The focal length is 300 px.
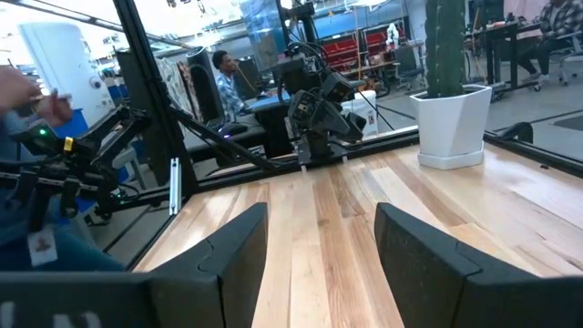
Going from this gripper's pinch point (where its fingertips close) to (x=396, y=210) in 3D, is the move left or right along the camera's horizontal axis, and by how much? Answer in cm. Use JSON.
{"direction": "right", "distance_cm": 2.3}

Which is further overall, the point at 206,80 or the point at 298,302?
the point at 206,80

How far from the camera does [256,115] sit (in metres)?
1.109

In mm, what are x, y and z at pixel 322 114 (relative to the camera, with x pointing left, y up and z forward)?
(-59, 101, 582)

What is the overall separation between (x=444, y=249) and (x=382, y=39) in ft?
14.804

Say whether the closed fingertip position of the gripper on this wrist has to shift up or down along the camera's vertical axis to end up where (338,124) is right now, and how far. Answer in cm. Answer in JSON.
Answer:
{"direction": "up", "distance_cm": 9.9}

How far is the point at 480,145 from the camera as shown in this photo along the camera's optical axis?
55.5 cm

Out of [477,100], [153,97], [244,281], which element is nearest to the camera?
[244,281]

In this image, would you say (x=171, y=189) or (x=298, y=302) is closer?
(x=298, y=302)

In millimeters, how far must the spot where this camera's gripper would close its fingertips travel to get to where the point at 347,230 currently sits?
371

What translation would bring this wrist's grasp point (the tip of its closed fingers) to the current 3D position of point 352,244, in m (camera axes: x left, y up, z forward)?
(-0.074, -0.095, 0.315)

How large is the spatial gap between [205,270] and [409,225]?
0.183ft

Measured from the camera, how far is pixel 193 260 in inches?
2.54

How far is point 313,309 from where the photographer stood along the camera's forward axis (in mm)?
329

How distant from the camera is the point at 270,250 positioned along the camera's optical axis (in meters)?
0.467

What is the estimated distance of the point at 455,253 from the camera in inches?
2.63

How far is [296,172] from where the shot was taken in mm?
785

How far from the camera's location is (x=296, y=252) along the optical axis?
43.9 cm

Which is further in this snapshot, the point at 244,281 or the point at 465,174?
the point at 465,174

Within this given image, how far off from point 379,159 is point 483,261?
67.7 centimetres

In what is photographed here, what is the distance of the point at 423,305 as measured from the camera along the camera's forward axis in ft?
0.238

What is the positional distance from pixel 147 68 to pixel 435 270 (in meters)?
0.744

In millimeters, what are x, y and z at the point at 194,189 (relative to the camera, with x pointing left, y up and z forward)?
(267, -63, 795)

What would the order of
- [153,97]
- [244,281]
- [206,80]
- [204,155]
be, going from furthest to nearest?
[206,80]
[204,155]
[153,97]
[244,281]

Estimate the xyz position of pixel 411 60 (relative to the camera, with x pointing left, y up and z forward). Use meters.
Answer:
(-1.611, 1.432, 3.997)

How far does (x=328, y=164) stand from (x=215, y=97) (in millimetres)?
975

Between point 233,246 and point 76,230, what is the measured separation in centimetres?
279.8
